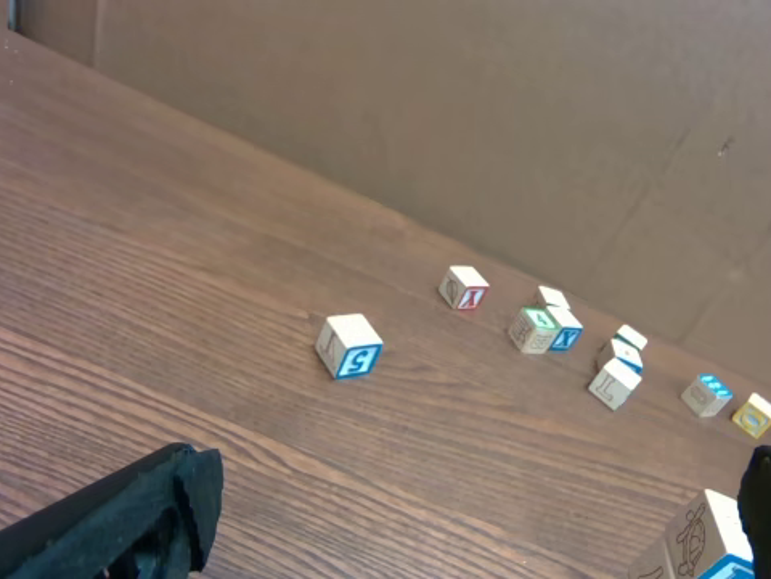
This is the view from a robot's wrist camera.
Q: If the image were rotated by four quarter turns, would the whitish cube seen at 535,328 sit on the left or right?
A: Right.
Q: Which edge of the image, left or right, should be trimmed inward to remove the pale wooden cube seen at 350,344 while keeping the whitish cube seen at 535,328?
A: Left.
